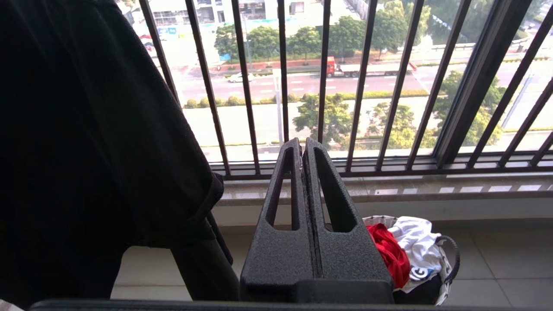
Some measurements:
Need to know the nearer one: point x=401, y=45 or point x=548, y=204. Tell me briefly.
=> Closer: point x=401, y=45
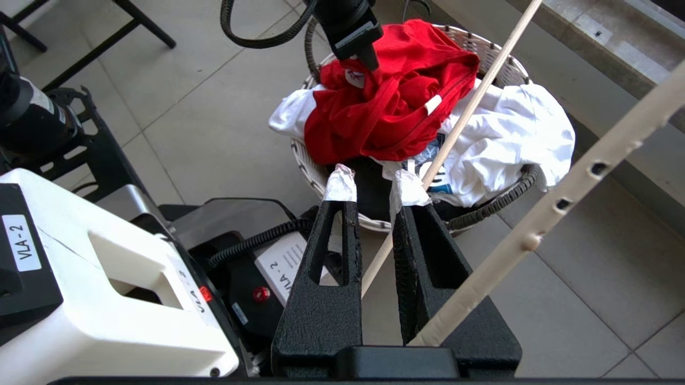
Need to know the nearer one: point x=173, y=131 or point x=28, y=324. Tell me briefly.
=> Closer: point x=28, y=324
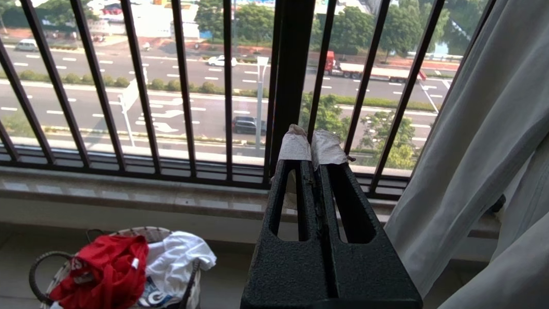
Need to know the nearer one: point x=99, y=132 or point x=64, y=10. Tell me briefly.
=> Closer: point x=64, y=10
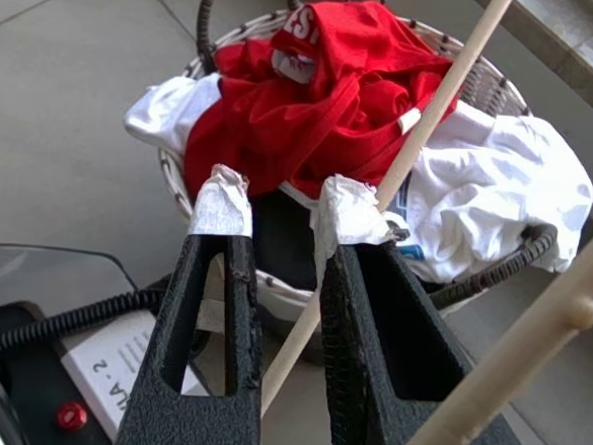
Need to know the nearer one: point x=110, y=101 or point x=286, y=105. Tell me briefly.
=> Closer: point x=286, y=105
